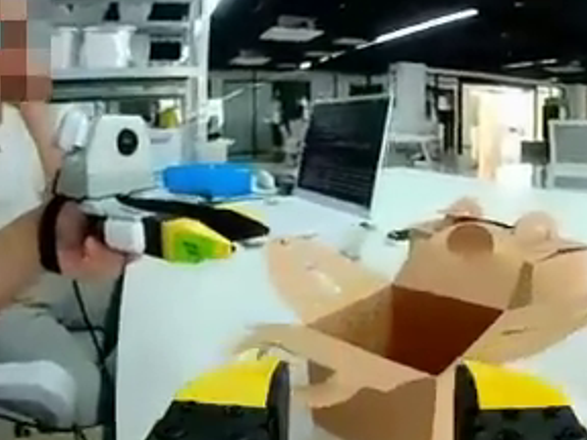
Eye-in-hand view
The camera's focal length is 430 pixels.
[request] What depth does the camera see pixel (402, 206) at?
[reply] Approximately 0.99 m.
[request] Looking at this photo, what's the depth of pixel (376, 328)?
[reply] Approximately 0.33 m.
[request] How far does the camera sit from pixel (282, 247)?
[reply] Approximately 0.34 m.
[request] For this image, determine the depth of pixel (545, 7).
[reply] Approximately 3.91 m.
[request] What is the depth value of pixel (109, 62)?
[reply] Approximately 2.01 m.
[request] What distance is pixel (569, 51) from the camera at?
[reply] Approximately 4.27 m.
